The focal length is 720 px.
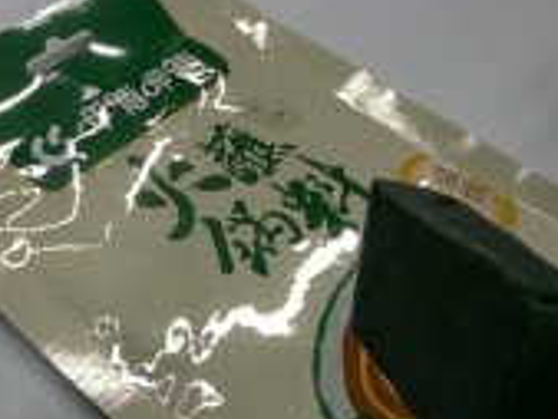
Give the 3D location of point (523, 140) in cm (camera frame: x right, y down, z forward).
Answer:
(7.1, -2.0, 23.9)

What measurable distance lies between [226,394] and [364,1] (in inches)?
6.45

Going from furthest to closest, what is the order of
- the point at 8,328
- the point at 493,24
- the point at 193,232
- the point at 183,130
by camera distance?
the point at 493,24
the point at 183,130
the point at 193,232
the point at 8,328

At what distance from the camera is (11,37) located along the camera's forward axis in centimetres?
19.1

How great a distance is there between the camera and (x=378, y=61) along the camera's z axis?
0.802 feet

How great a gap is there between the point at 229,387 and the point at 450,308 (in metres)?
0.066

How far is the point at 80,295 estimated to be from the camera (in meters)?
0.157

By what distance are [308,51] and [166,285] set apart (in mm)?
96

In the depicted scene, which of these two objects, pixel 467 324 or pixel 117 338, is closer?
pixel 467 324

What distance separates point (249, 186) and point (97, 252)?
0.042m

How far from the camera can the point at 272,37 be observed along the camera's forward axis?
225mm

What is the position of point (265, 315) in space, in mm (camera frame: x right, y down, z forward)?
(-3, 23, 160)

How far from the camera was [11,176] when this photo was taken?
169 millimetres

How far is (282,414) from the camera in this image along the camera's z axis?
0.485 ft

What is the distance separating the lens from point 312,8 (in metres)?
0.254

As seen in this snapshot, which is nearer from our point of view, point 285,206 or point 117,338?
point 117,338

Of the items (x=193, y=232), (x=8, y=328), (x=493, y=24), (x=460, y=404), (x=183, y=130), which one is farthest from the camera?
(x=493, y=24)

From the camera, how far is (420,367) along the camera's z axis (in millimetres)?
101

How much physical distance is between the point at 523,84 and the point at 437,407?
0.180 meters

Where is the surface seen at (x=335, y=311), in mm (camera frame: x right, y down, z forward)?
(11, 23, 163)

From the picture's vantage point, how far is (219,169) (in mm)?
185

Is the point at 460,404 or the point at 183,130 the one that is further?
the point at 183,130
